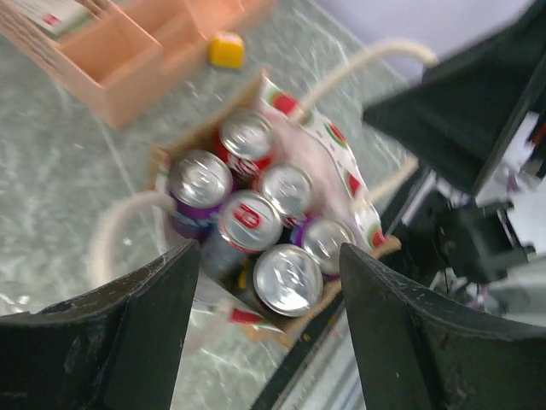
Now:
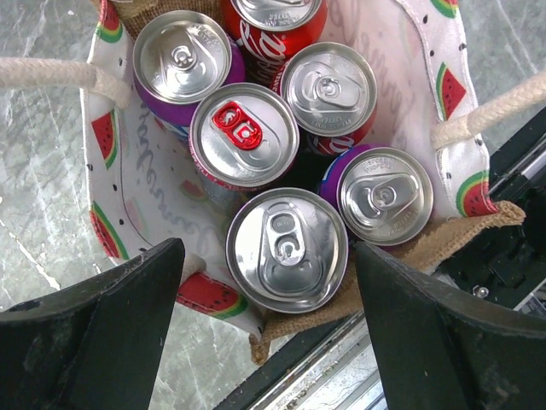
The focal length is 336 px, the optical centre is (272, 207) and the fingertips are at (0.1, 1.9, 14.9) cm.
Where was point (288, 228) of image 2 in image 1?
[286, 267]
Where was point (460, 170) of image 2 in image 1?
[366, 223]
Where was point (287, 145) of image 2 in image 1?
[274, 223]
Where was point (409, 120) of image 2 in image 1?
[333, 199]
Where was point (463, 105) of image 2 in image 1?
[360, 189]
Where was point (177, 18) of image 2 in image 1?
[196, 155]
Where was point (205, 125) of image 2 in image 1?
[227, 217]
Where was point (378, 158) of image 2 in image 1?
[321, 224]
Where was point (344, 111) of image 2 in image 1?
[298, 200]
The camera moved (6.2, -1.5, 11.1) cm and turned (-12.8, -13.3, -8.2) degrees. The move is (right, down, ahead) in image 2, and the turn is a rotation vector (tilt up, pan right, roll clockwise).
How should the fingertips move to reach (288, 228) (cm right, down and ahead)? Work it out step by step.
Match in image 1: (286, 267)
Lens distortion: small
Without the rotation = (286, 267) rotated by (12.8, 13.3, 8.2) degrees = (362, 199)
Parallax in x = 362 - 288 = 74 px
Pixels from centre = 362 - 272 = 90 px
Depth = (focal length · move right - pixels from centre · move ahead) / parallax = (336 · 6.2 - 90 · 11.1) / 74 = (2083.2 - 999) / 74 = 1084.2 / 74 = 14.7 cm
Right of the camera = (x - centre x) · depth / focal length = (288 - 272) · 14.7 / 336 = 0.7 cm
Down from the camera = (y - centre y) · depth / focal length = (228 - 207) · 14.7 / 336 = 0.9 cm
From the fingertips = (right, down, depth) - fingertips = (0.7, 0.9, 14.7) - (0.1, 1.9, 14.9) = (0.6, -1.0, -0.2) cm
If I closed now, would that point be between the fingertips? maybe
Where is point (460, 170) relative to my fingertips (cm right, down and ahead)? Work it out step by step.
Match in image 1: (366, 223)
Lens distortion: small
Without the rotation = (366, 223) rotated by (12.8, 13.3, 8.2) degrees = (461, 166)
Parallax in y = 166 - 170 = -4 px, too small to triangulate
Depth ≈ 16.2 cm
Right of the camera = (x - centre x) · depth / focal length = (460 - 272) · 16.2 / 336 = 9.1 cm
Down from the camera = (y - centre y) · depth / focal length = (170 - 207) · 16.2 / 336 = -1.8 cm
From the fingertips = (right, down, depth) - fingertips = (9.1, -1.8, 16.2) - (0.1, 1.9, 14.9) = (9.0, -3.7, 1.3) cm
If I closed now, would that point be between the fingertips? no
